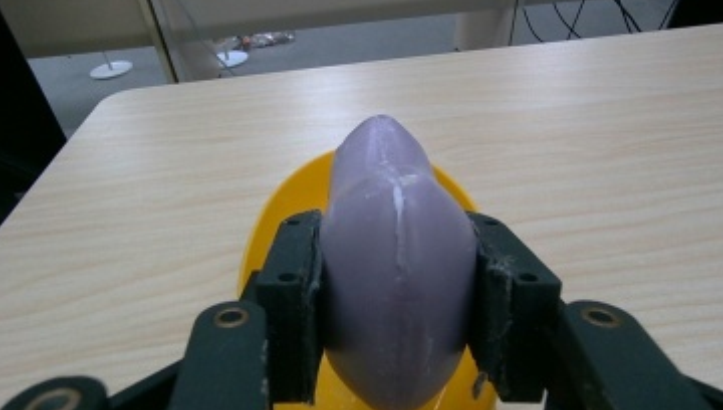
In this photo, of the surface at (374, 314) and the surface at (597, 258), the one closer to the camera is the surface at (374, 314).
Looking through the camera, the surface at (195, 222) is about 230 mm away.
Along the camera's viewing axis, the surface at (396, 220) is 76 mm out.
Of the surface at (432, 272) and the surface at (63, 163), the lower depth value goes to the surface at (432, 272).
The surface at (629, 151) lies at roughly 262 mm from the camera.
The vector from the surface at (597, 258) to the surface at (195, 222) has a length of 198 mm.
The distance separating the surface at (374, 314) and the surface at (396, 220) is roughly 17 mm.
